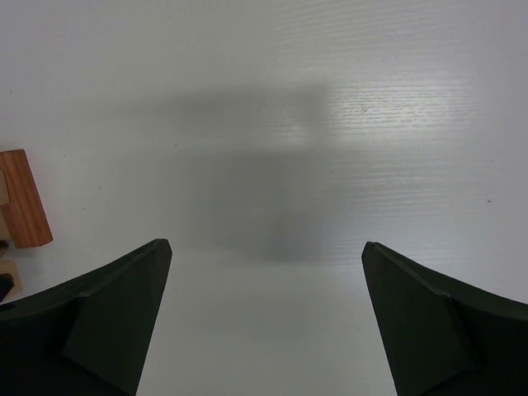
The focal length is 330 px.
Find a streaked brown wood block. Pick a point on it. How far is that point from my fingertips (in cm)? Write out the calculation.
Where the fingertips would meet: at (263, 249), depth ≈ 14.9 cm
Streaked brown wood block: at (25, 216), depth ≈ 29.0 cm
Forward = object depth - fingertip depth = 29.0 - 14.9 = 14.1 cm
Right of the fingertips ≈ -21.8 cm
Down from the fingertips ≈ -0.8 cm
Distance = √(forward² + right² + down²) = √(14.1² + (-21.8)² + (-0.8)²) = 26.0 cm
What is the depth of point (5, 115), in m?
0.282
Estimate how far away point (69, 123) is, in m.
0.276
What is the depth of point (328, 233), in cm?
27.0
